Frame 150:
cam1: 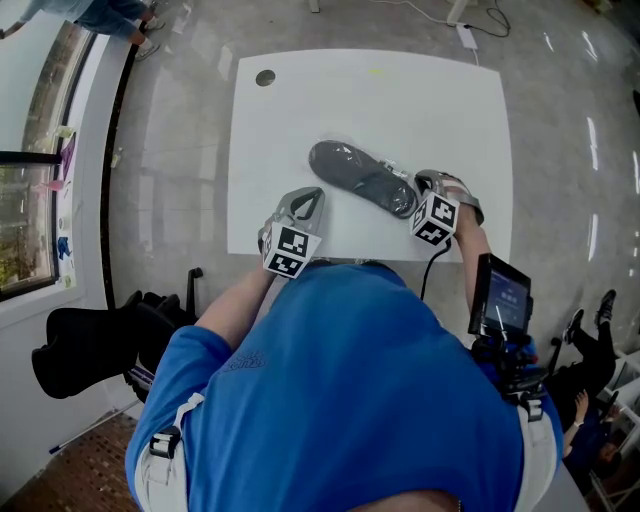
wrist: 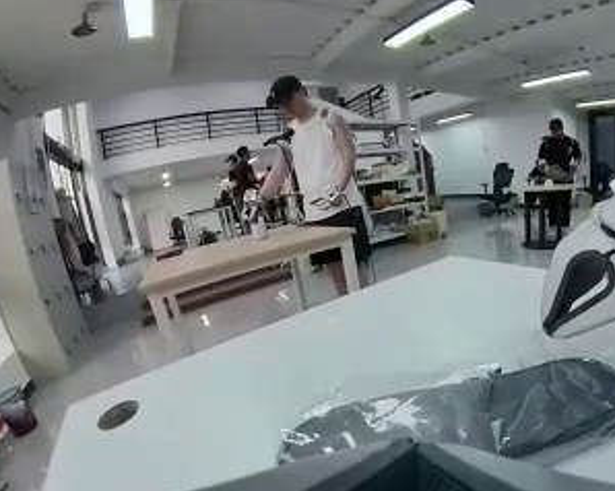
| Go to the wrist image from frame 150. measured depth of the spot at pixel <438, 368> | 0.30 meters. |
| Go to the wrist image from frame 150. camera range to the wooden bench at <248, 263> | 1.43 meters. |
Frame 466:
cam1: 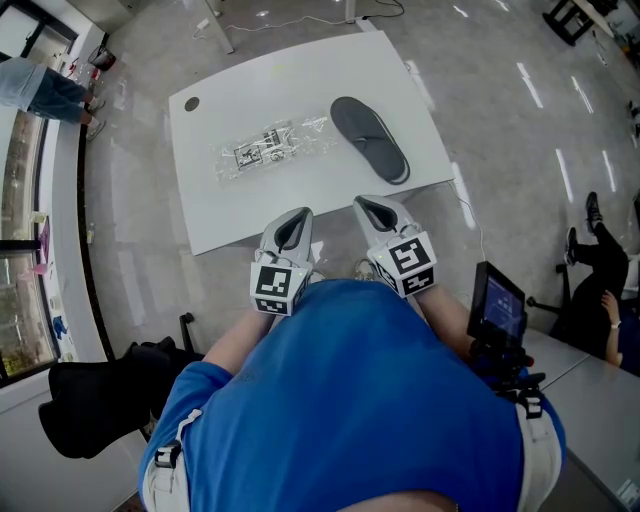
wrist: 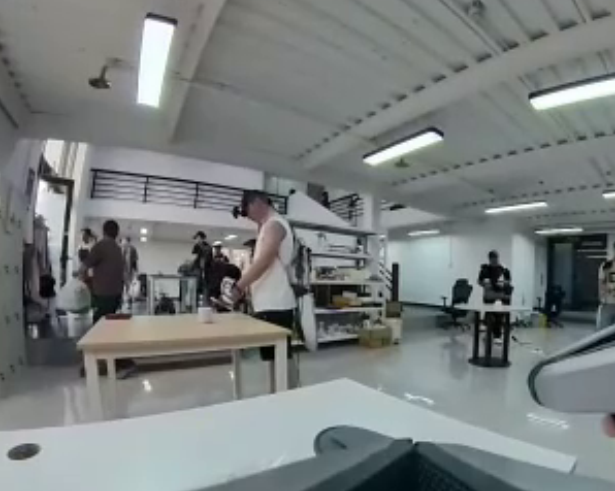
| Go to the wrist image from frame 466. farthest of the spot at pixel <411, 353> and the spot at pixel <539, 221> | The spot at pixel <539, 221>. |
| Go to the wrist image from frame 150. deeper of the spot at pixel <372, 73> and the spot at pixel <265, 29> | The spot at pixel <372, 73>. |
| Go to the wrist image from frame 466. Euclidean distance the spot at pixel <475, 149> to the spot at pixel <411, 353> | 3.09 meters. |
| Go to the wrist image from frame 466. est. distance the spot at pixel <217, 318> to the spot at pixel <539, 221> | 5.75 meters. |
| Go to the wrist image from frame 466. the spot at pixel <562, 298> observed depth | 4.42 meters. |
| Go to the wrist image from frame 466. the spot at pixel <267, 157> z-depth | 4.93 meters. |
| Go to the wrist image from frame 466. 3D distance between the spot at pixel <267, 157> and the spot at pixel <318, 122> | 1.35 meters. |
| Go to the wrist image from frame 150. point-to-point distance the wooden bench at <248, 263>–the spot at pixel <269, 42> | 3.53 meters. |
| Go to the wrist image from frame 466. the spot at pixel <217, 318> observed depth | 2.11 meters. |
